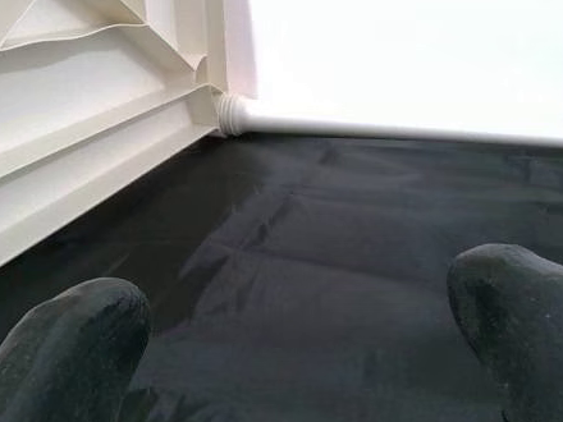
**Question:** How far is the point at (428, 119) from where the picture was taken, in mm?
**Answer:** 604 mm

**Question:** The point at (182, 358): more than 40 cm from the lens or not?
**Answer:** nope

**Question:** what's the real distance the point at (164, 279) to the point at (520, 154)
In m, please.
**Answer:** 0.42 m

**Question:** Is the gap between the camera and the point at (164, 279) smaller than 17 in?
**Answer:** yep

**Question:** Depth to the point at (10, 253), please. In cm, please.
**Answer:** 35 cm

